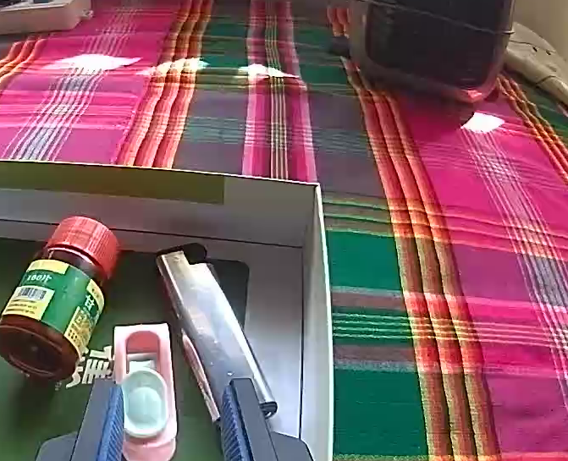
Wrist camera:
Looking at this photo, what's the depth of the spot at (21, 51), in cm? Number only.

37.0

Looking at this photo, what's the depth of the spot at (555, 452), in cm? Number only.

17.2

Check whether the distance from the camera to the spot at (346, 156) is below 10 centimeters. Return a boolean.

False

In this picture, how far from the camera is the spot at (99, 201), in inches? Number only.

8.3

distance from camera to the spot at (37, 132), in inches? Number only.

11.0

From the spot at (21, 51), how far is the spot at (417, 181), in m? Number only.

0.320

